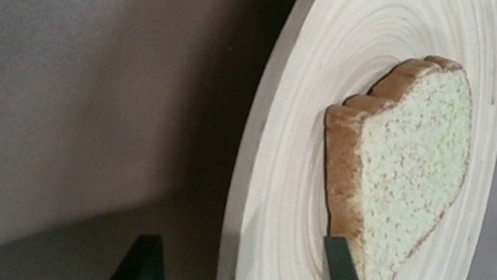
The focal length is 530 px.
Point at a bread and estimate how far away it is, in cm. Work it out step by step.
Position in the image: (397, 141)
Edges: (399, 65), (399, 268)
Span in the image = 268 − 65 = 203 px
Actual span ≈ 11.5 cm
Depth = focal length × actual span / span in the image = 530 × 11.5 / 203 = 30.0 cm
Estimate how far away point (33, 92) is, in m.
0.147
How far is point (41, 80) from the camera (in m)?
0.149
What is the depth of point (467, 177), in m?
0.382
